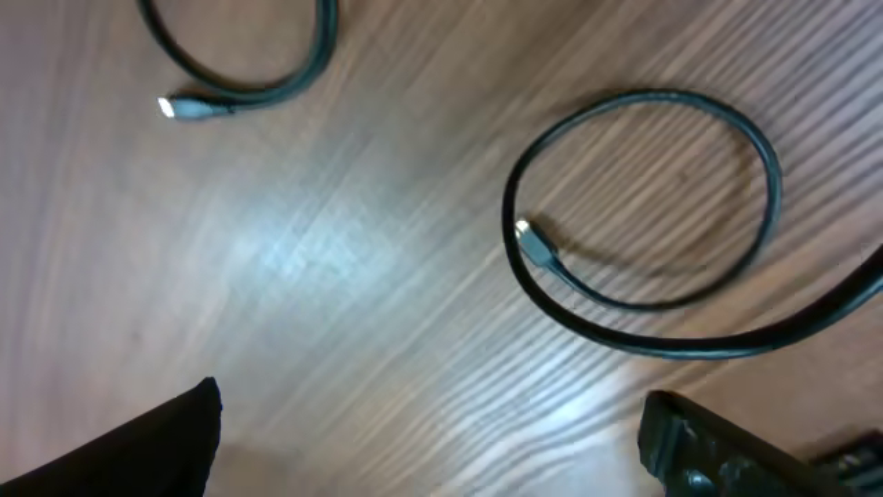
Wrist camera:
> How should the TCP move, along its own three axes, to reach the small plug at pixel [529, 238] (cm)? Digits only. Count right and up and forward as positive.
5.0, -2.6, 15.4
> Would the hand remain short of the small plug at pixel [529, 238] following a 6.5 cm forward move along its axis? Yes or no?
Yes.
